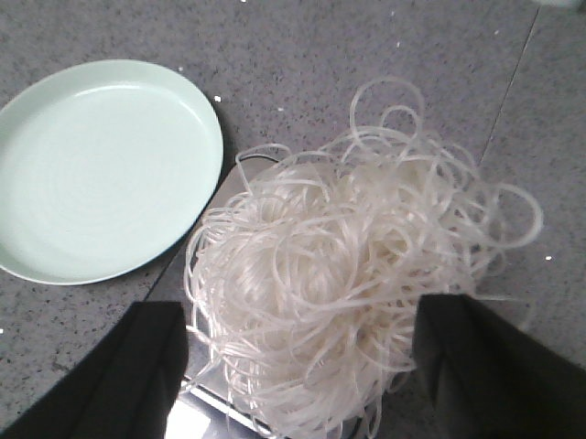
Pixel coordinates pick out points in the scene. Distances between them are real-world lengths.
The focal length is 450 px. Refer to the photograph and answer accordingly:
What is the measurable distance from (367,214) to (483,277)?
5.72 inches

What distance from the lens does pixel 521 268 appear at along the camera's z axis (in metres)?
0.304

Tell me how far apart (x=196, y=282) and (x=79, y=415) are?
0.577ft

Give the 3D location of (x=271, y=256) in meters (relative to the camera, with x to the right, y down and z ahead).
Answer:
(-0.009, 0.023, 0.213)

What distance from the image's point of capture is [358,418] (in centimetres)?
24.9

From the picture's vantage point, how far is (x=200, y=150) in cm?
33.8

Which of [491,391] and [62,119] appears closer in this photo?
[491,391]

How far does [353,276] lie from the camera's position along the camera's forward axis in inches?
7.79

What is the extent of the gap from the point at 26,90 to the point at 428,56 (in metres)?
0.324

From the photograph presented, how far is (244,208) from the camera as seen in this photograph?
25.0 cm

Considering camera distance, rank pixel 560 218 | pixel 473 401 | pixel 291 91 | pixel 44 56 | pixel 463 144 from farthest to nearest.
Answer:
pixel 44 56, pixel 291 91, pixel 463 144, pixel 560 218, pixel 473 401

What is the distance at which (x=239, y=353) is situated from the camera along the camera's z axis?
21.7 cm

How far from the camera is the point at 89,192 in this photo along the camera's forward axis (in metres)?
0.330

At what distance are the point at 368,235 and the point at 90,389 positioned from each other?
14.2cm

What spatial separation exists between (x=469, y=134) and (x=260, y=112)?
0.534 feet

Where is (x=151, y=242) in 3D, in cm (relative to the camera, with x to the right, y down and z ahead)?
(-9.4, 2.3, 30.5)

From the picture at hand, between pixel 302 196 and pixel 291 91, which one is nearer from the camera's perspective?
pixel 302 196

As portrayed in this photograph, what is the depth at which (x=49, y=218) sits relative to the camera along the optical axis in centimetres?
32.1

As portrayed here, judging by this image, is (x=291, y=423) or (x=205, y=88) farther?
(x=205, y=88)

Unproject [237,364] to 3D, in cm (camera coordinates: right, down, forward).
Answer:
(-2.7, 7.9, 23.0)

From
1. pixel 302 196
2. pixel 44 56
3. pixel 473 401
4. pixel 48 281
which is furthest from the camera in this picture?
pixel 44 56

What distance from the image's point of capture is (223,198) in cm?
28.9

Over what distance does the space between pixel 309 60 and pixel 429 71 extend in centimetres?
10.0
